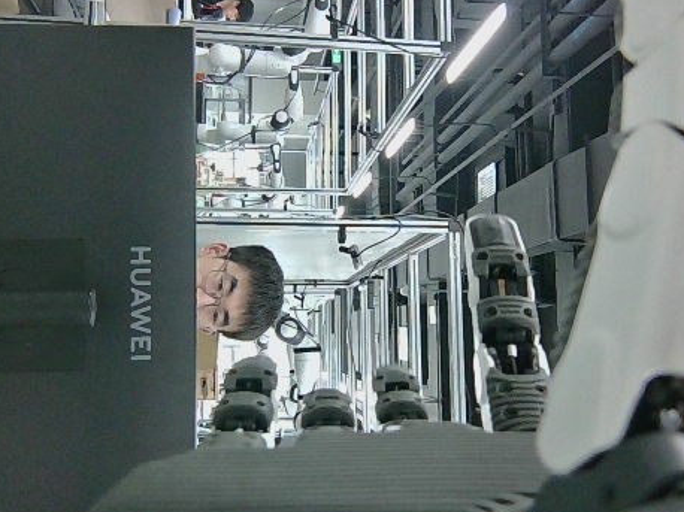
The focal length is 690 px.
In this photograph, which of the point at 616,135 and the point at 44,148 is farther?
the point at 44,148

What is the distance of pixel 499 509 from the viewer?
80 mm

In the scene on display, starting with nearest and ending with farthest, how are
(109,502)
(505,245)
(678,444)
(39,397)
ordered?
(678,444), (109,502), (505,245), (39,397)

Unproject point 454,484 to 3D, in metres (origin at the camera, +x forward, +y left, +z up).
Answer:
(0.085, -0.014, -0.028)

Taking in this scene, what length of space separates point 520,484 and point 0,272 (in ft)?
2.155

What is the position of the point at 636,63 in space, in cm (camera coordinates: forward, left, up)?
(8.8, -3.8, 2.5)

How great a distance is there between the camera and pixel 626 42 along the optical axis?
0.090 m

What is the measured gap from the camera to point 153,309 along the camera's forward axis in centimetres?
66.3

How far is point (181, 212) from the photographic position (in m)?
0.666

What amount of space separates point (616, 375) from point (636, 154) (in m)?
0.027

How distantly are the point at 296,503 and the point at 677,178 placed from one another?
58mm

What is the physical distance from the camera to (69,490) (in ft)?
2.150

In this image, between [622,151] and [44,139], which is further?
[44,139]

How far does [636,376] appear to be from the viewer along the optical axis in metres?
0.074

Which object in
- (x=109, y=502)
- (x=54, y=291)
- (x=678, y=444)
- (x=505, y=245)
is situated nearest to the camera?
(x=678, y=444)

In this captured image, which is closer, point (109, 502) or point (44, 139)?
point (109, 502)

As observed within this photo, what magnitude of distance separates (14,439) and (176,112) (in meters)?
0.343

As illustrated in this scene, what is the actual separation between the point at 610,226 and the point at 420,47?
94.25 inches

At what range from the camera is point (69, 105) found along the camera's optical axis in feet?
2.159

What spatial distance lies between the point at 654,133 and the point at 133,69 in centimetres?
65.0

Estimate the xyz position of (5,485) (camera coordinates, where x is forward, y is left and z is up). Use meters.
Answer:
(0.651, 0.314, -0.215)

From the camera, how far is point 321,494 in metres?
0.082

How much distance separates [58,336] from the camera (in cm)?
65.4
